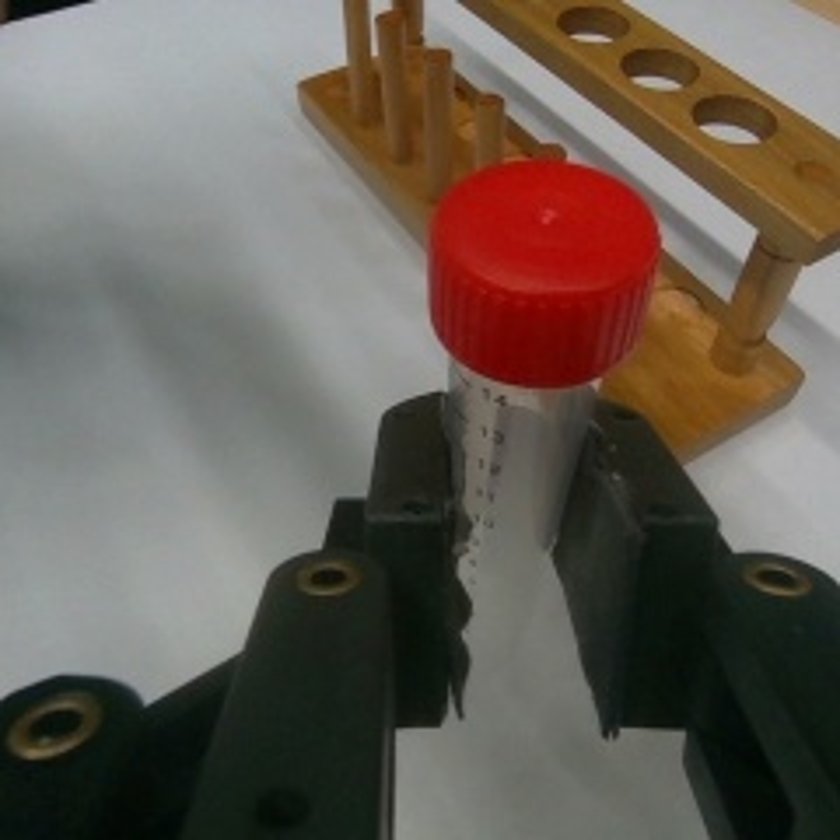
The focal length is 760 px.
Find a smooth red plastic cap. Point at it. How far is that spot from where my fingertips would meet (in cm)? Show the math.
Where the fingertips would meet: pixel (492, 463), depth ~ 11.2 cm
Smooth red plastic cap: pixel (544, 236), depth ~ 5.7 cm
Ahead = object depth - fingertip depth = 5.7 - 11.2 = -5.5 cm
Right of the fingertips ~ -0.1 cm
Down from the fingertips ~ -2.0 cm
Distance = sqrt(ahead**2 + right**2 + down**2) = sqrt((-5.5)**2 + (-0.1)**2 + (-2.0)**2) = 5.9 cm
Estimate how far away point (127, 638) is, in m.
0.208
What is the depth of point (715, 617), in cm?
7.0
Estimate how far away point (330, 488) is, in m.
0.237
